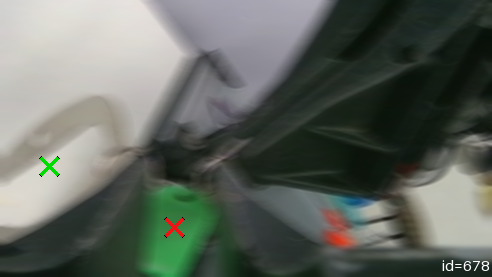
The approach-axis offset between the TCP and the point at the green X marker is 16 cm.
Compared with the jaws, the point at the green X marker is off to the left.
